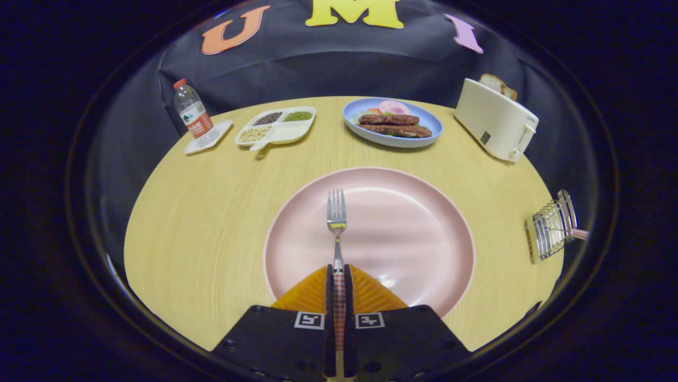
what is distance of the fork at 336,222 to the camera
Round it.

~0.18 meters

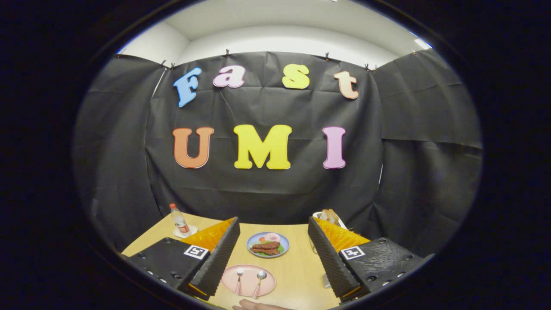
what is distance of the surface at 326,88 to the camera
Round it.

~0.85 meters

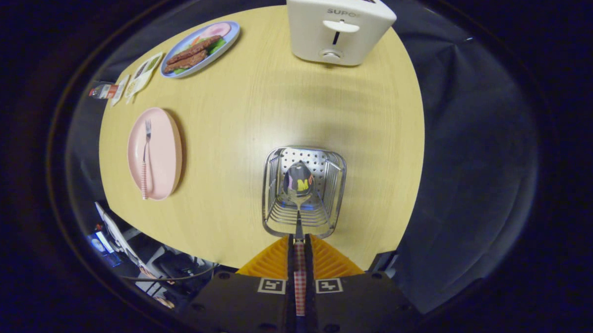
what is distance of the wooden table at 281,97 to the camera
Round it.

~0.24 meters

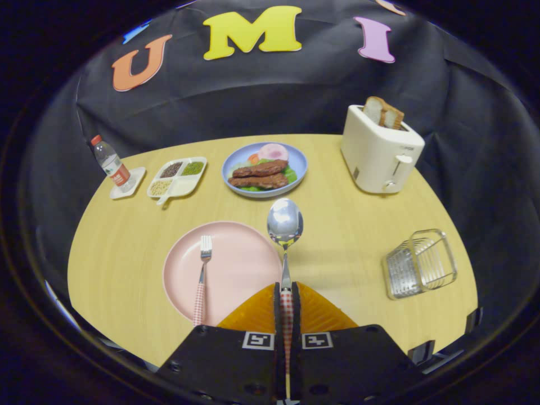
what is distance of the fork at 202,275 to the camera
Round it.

~0.26 meters

